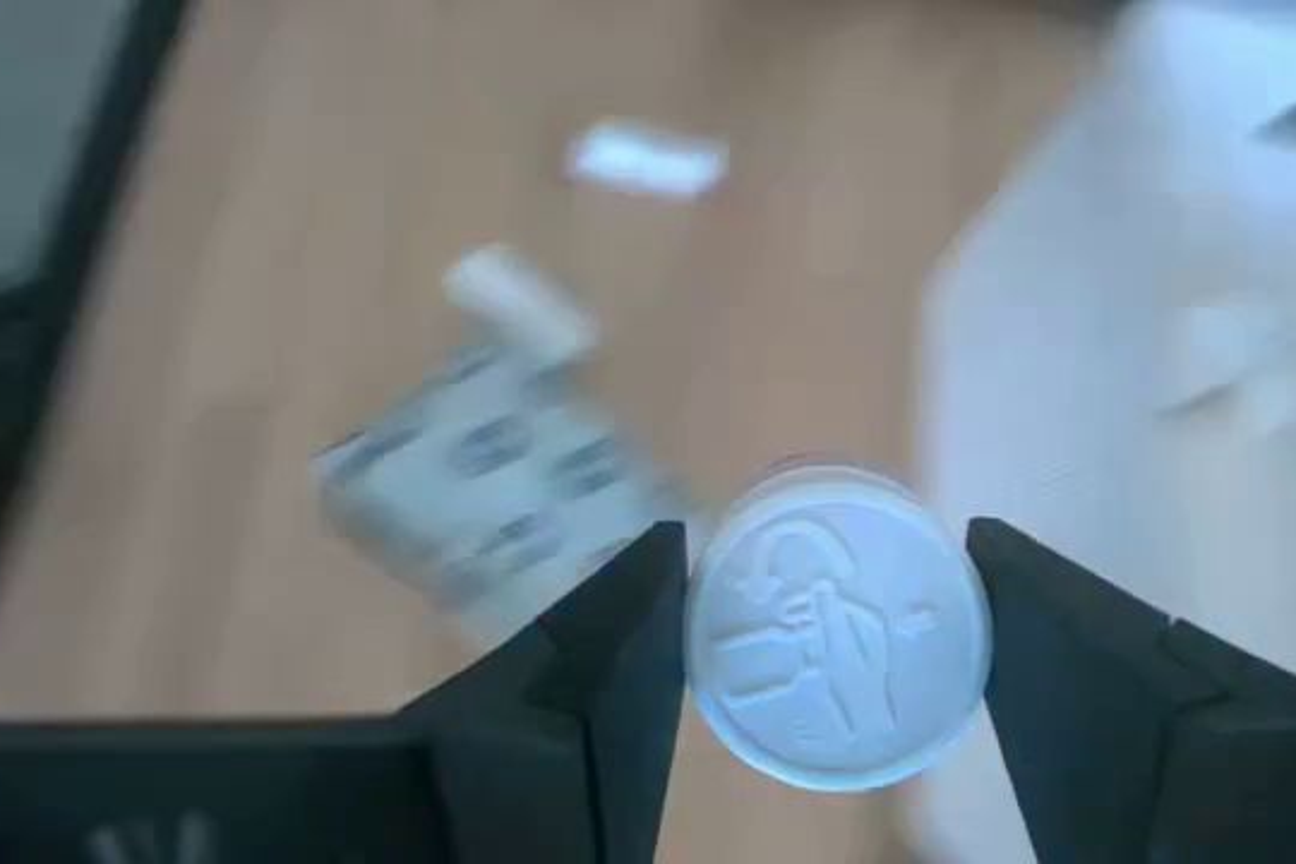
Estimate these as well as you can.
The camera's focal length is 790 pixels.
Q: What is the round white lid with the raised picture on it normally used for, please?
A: It is normally used to close a container, such as a bottle, and keep its contents inside.
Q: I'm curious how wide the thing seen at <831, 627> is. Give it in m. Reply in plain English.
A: 0.034 m wide.
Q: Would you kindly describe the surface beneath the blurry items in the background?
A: They are on a light brown surface that looks like wood.
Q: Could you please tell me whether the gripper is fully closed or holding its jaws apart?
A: The gripper is partly open, with its jaws held apart around an object.
